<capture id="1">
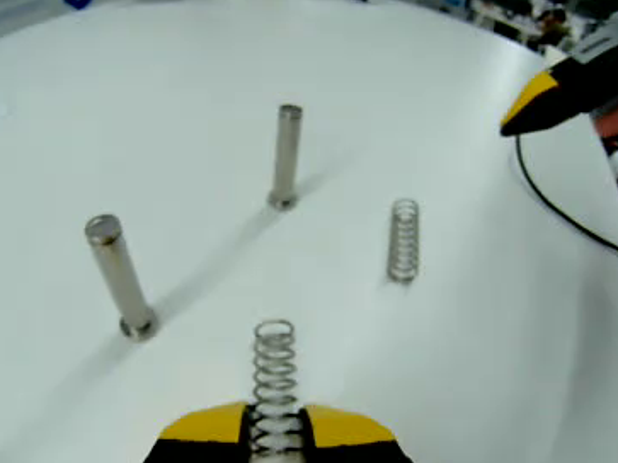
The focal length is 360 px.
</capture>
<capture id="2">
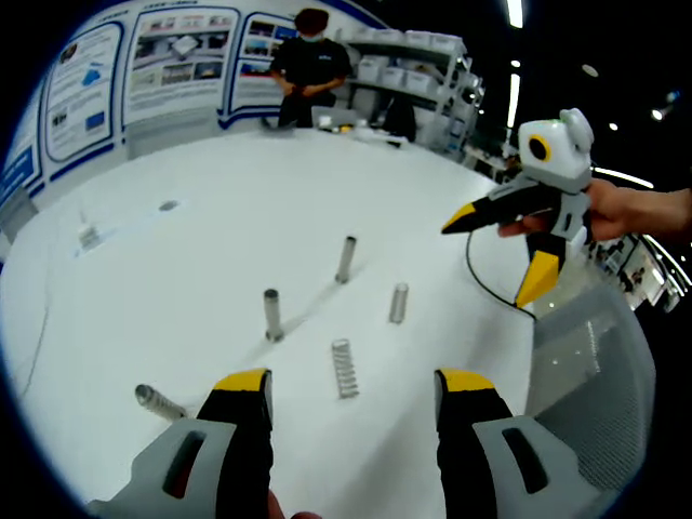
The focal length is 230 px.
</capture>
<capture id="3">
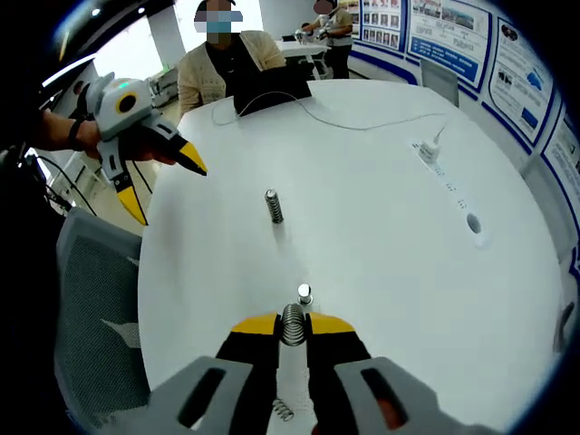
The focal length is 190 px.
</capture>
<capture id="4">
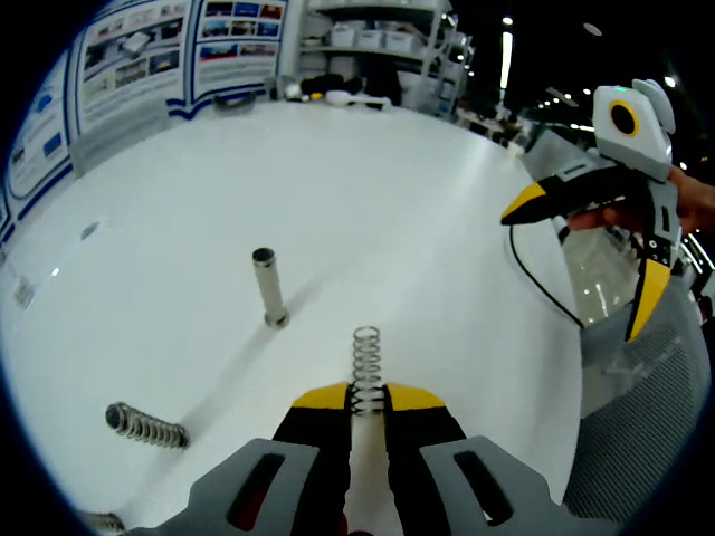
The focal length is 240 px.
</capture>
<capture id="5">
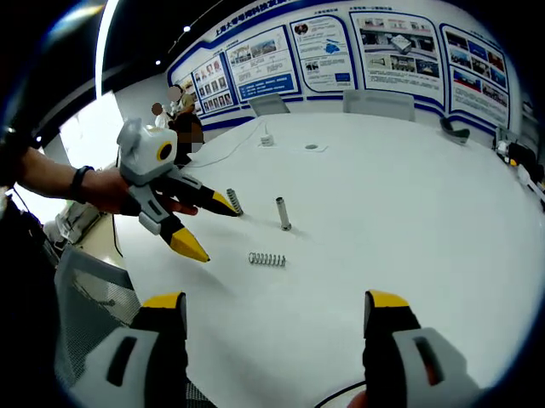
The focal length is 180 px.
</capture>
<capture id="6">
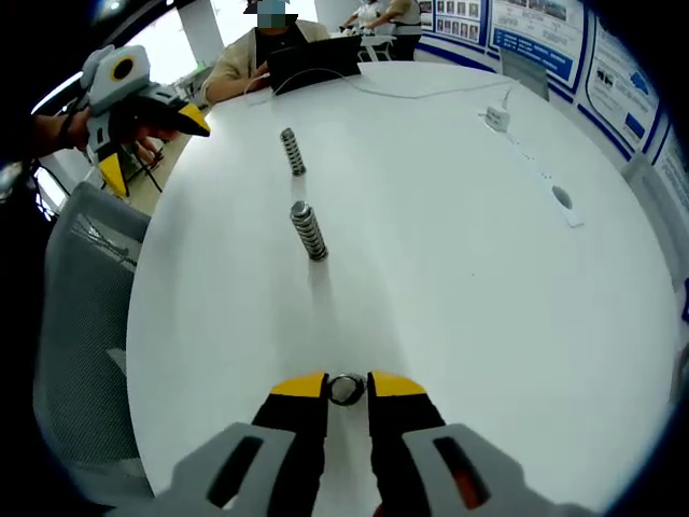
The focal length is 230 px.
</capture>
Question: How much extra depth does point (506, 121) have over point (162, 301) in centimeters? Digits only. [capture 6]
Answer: 6.3

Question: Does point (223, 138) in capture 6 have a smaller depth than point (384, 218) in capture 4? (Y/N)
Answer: N.

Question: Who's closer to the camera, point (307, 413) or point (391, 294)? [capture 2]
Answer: point (307, 413)

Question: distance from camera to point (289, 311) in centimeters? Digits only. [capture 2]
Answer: 21.6

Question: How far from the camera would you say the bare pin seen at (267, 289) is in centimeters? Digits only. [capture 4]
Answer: 11.8

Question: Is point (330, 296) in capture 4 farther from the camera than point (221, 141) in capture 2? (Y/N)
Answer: N.

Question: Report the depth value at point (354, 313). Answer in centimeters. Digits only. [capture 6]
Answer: 16.2

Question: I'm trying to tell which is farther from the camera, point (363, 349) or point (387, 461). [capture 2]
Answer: point (363, 349)

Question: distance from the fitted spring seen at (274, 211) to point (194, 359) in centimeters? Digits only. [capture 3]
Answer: 22.3

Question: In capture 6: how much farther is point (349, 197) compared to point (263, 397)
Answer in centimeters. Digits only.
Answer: 7.7

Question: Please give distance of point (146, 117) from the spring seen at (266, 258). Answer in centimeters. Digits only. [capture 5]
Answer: 497.8

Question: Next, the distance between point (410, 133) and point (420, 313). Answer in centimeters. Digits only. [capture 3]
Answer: 40.3

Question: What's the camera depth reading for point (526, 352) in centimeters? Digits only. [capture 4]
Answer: 15.7

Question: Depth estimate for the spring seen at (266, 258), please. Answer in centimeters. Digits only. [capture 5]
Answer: 24.6

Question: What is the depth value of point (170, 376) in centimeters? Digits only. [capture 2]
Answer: 13.1

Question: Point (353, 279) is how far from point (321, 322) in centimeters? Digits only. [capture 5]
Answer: 6.8

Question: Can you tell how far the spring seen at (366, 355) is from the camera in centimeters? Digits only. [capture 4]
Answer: 14.0

